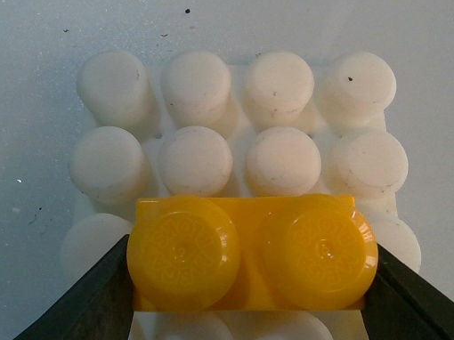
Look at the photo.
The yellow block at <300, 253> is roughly 1.1 inches across.
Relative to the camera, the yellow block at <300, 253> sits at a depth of 3.1 inches.
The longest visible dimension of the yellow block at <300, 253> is 2.2 inches.
